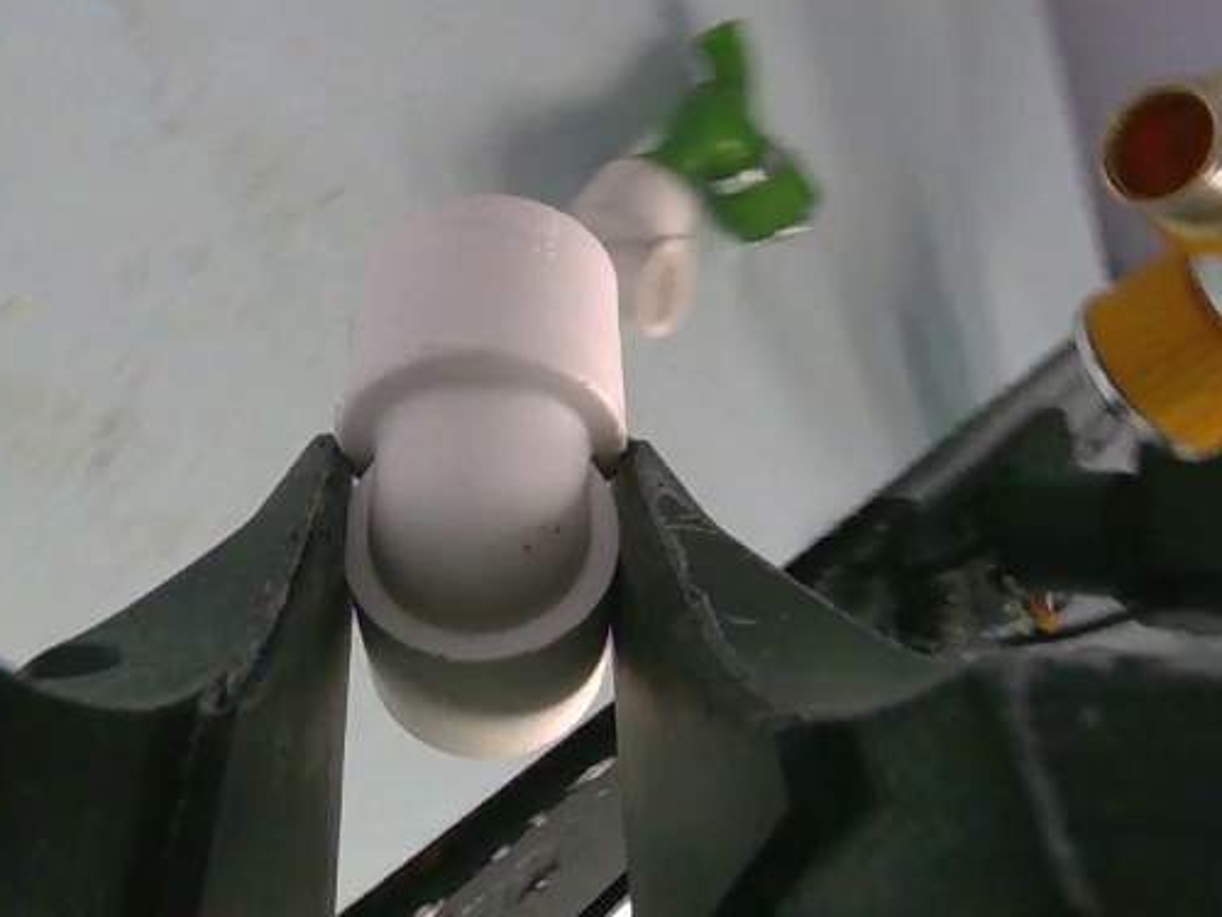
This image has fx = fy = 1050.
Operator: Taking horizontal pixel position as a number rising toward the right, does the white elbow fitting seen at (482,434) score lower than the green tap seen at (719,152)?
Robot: yes
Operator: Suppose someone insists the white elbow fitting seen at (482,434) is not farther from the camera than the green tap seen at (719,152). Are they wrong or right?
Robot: right
